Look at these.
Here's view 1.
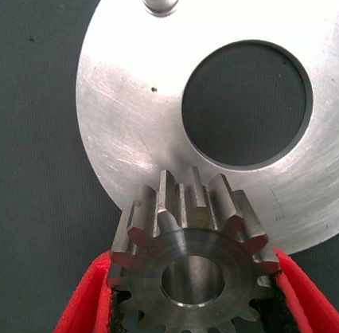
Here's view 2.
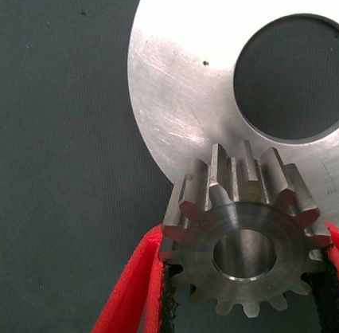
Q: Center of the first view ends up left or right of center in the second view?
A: right
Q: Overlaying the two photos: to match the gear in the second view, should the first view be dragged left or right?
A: right
